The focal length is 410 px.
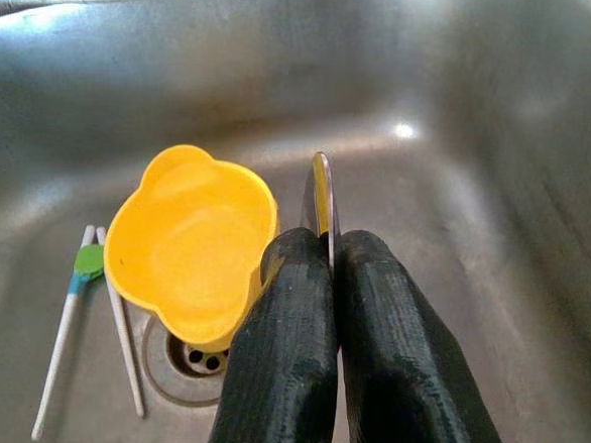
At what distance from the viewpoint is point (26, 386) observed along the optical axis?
249mm

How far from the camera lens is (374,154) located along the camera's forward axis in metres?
0.302

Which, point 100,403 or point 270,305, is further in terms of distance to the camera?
point 100,403

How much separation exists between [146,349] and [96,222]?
109 mm

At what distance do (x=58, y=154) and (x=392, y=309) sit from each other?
304 millimetres

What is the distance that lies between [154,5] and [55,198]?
6.65 inches

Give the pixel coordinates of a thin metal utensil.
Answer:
[321,193]

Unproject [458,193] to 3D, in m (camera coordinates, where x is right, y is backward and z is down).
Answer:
(0.109, -0.272, -0.019)

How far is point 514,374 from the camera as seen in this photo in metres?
0.217

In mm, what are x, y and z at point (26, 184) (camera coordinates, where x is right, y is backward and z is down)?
(-203, -297, -28)

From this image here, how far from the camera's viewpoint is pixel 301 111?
0.941ft

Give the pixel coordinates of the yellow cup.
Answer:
[193, 244]

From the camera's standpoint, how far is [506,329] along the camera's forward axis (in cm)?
22.9

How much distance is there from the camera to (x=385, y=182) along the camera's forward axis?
297 mm

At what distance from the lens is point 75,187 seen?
0.305 meters

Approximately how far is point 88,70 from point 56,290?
153 millimetres

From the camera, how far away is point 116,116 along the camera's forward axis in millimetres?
277

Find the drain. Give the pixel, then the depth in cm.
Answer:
(183, 359), 25.2 cm

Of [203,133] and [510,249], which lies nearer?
[510,249]
